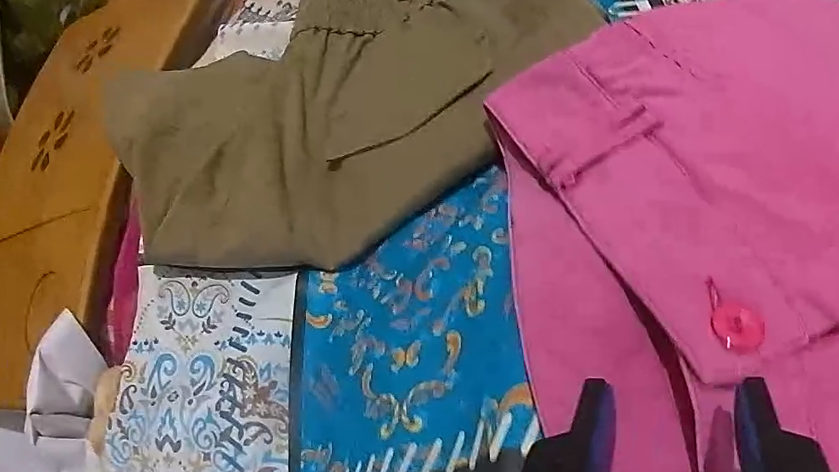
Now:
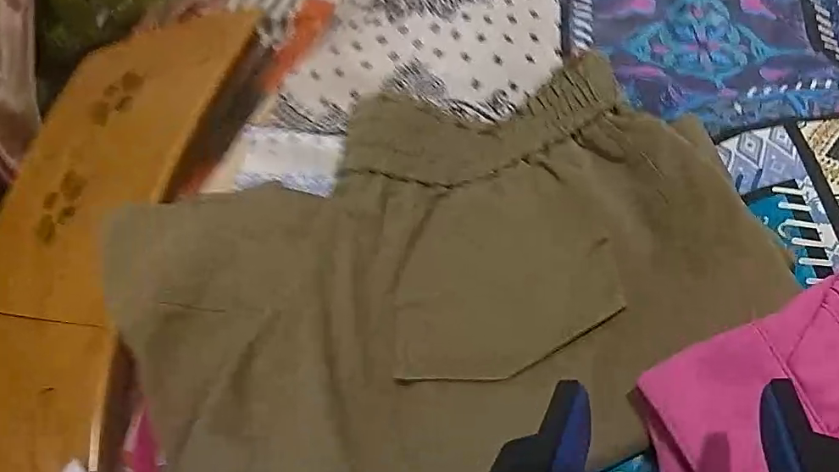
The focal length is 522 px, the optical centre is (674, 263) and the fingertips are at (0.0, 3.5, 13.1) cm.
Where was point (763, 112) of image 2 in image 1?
out of view
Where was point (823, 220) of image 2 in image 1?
out of view
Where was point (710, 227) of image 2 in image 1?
[557, 15]
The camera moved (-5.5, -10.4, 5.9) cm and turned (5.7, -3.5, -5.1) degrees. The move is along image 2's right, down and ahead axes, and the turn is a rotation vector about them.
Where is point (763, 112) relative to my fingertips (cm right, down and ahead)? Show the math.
Match in image 1: out of view, so can't triangulate
Depth ≈ 27.3 cm
Right of the camera ≈ 4.9 cm
Down from the camera ≈ -8.2 cm
From the fingertips = (right, down, depth) − fingertips = (4.9, -8.2, 27.3) − (0.0, 3.5, 13.1) = (4.9, -11.7, 14.2) cm
If I closed now, would that point be between the fingertips? no
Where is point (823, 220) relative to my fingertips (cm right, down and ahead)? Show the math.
Match in image 1: out of view, so can't triangulate
Depth ≈ 22.4 cm
Right of the camera ≈ 6.6 cm
Down from the camera ≈ -1.9 cm
From the fingertips = (right, down, depth) − fingertips = (6.6, -1.9, 22.4) − (0.0, 3.5, 13.1) = (6.6, -5.4, 9.3) cm
If I closed now, would that point be between the fingertips? no
